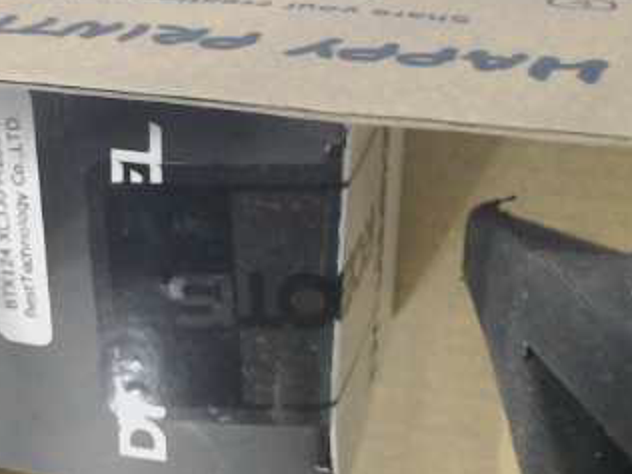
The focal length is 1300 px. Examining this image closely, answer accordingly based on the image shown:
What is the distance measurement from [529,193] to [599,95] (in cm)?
6.5

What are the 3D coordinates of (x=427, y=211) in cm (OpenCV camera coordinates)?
(1.7, -0.4, 20.8)

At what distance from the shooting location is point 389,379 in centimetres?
22.2

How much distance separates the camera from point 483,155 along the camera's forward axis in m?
0.203

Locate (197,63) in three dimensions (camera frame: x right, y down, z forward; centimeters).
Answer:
(-1.3, -2.0, 14.5)

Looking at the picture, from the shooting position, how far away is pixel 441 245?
0.687ft

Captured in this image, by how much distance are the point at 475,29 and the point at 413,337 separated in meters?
0.071

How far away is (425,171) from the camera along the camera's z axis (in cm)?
20.5

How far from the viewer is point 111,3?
0.167 m

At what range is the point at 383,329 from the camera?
20.8cm

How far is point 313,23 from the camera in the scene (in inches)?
6.29

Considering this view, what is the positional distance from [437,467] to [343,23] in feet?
0.312

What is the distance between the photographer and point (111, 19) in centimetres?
16.0

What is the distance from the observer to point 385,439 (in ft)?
0.743

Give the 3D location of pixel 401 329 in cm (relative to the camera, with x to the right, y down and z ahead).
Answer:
(1.4, 1.5, 21.7)

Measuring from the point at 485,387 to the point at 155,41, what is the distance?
94 mm

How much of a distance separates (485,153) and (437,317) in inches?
1.15
